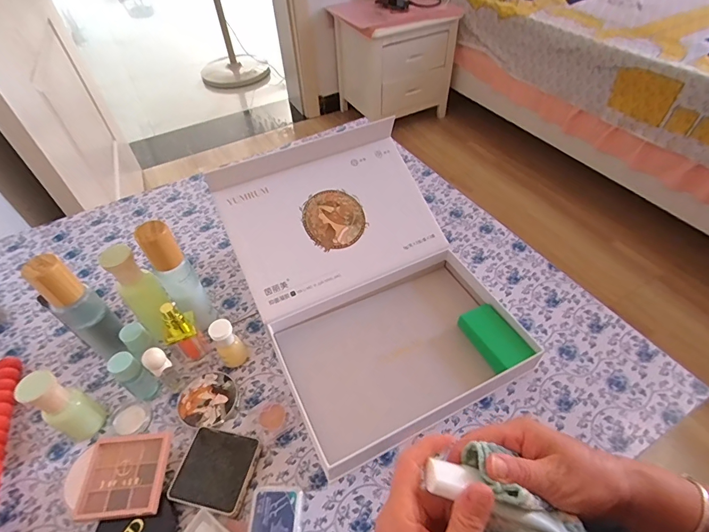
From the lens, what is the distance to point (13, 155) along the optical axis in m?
0.824

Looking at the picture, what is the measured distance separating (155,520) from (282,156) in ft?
1.509

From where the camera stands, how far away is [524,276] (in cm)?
59.8

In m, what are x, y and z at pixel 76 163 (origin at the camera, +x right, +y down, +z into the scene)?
(-0.723, -0.267, 1.022)

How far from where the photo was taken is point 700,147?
1.206 meters

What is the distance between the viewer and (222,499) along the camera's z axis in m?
0.390

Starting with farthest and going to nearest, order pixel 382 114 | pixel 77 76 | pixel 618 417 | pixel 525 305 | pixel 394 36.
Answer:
pixel 382 114, pixel 394 36, pixel 77 76, pixel 525 305, pixel 618 417

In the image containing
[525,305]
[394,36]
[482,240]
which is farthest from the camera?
[394,36]

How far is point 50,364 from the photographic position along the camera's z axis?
52.7cm

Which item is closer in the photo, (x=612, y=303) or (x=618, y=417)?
(x=618, y=417)

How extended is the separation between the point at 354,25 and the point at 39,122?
141.0 centimetres

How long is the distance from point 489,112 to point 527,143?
280mm

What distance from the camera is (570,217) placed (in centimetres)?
156.7

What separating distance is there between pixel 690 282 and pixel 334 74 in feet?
5.870

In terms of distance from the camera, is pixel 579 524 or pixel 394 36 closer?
pixel 579 524

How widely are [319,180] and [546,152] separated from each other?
153.1cm

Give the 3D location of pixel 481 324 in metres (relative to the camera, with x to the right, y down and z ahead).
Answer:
(0.164, 0.076, 0.506)

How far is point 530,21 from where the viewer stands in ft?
5.358

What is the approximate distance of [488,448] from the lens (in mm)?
267

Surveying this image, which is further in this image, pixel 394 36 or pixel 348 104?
pixel 348 104

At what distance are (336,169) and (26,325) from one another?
510 millimetres

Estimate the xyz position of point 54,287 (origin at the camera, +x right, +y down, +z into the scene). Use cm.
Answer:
(-30.0, 2.1, 39.2)

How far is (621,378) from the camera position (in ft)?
1.593
